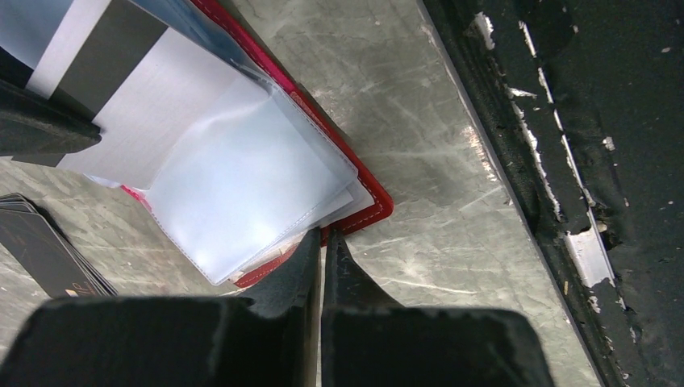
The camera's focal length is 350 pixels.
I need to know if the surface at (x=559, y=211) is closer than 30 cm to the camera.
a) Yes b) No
a
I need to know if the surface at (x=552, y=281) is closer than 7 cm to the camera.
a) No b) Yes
a
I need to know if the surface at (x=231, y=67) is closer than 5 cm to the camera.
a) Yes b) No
b
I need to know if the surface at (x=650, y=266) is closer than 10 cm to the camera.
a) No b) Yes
a
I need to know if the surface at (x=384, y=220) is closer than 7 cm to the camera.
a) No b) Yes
a
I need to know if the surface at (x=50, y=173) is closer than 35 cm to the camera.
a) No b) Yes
b
